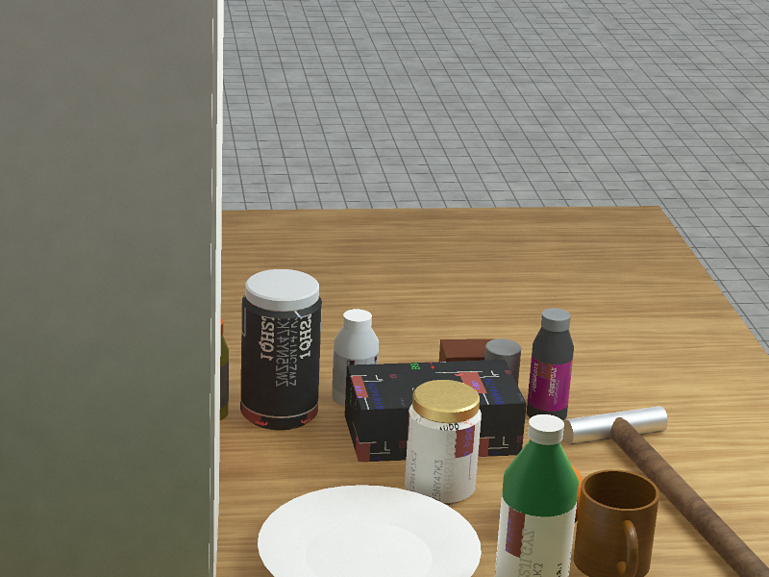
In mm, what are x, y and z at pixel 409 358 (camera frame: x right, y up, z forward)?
(29, -79, 2004)

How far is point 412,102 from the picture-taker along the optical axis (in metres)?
4.754

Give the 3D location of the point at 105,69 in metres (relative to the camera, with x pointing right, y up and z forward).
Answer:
(-0.200, 0.157, 1.267)

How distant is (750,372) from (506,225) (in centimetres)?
47.6

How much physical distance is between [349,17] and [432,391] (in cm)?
386.7

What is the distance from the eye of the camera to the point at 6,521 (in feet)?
4.663

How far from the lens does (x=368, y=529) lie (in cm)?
167.0

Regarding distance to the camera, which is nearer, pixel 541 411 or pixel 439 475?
pixel 439 475

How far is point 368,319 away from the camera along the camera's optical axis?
73.40 inches

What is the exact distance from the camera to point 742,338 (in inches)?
82.39

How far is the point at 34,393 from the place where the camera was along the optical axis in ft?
4.508

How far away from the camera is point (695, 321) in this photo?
2128mm

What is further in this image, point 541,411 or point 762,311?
point 762,311

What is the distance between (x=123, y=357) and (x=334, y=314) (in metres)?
0.746

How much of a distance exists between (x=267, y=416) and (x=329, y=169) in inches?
97.54

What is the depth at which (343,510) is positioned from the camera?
1.688 metres

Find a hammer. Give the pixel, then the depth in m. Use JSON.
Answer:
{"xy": [665, 478], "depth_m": 1.745}

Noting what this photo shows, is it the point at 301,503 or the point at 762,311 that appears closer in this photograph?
the point at 301,503
